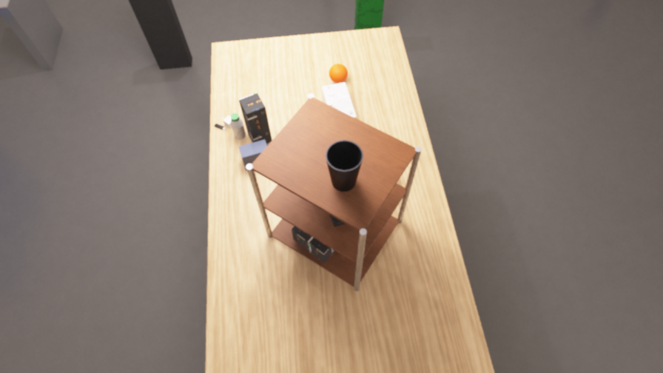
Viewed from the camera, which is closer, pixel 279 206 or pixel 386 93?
pixel 279 206

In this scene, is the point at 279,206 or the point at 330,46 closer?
the point at 279,206

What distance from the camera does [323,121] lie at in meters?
1.216

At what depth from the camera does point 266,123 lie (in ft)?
5.242

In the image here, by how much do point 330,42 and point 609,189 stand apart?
164.2 cm

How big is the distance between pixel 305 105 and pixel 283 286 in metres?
0.556

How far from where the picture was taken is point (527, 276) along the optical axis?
7.141ft

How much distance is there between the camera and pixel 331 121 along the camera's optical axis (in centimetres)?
121.7

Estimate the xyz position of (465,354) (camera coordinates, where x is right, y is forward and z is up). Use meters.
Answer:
(0.381, 1.313, -0.475)

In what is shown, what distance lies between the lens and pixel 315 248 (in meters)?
1.392

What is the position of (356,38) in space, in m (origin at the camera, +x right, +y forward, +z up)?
(0.105, 1.960, 0.628)

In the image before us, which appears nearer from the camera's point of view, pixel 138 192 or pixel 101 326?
pixel 101 326

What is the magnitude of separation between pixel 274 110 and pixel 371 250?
672 millimetres

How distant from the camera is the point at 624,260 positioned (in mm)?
2211

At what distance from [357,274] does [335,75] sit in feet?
2.750

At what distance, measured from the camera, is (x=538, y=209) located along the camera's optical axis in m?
2.353

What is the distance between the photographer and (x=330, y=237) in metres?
1.269
